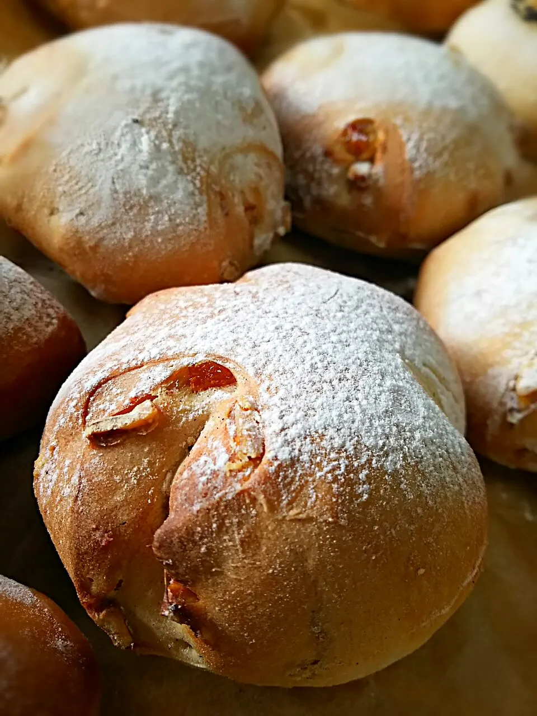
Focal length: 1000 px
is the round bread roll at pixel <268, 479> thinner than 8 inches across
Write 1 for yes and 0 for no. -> 1
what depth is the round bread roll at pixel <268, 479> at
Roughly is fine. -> Around 8 inches.
